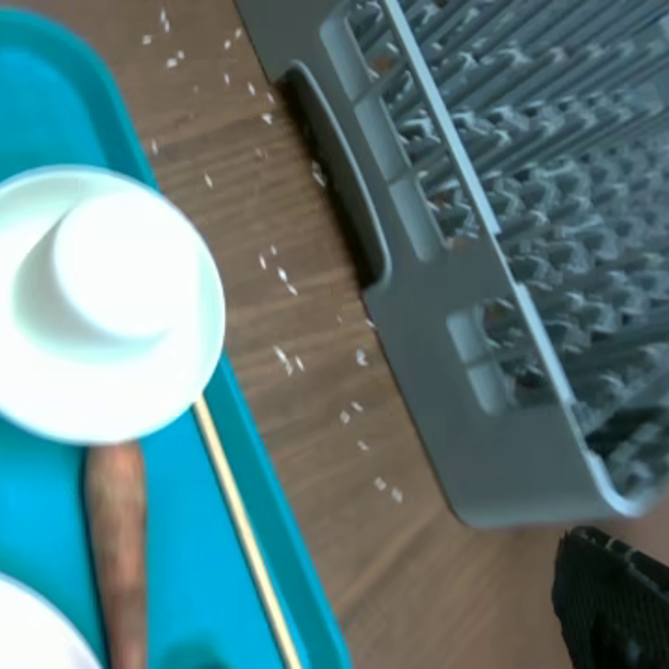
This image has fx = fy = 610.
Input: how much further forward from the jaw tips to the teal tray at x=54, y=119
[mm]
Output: around 262 mm
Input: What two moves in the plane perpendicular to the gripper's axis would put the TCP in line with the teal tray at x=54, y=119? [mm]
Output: 113 mm to the left, then 35 mm up
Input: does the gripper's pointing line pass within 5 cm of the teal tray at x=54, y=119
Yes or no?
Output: no
